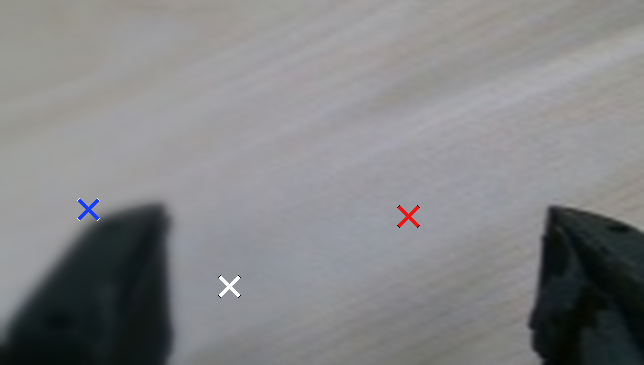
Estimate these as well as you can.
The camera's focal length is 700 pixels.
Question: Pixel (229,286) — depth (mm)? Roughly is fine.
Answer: The camera is 129 mm from pixel (229,286).

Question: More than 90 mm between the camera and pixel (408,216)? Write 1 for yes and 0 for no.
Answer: 1

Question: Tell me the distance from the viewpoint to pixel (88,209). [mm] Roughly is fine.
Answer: Depth: 135 mm.

